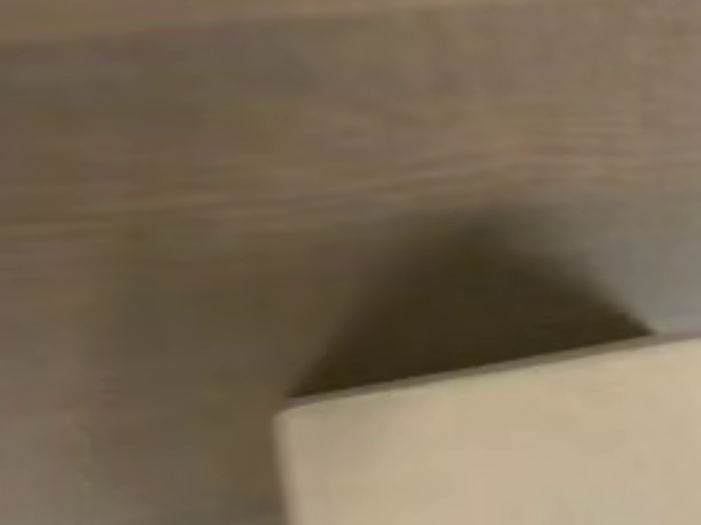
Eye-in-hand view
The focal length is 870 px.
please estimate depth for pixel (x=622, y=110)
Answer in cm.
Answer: 44.2
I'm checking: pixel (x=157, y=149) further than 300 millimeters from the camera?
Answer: Yes.
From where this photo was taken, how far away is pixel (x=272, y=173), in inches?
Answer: 16.9
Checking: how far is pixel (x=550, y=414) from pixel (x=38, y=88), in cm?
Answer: 28.2
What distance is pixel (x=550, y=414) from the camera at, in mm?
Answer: 320
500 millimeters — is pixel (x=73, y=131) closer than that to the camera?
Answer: Yes.
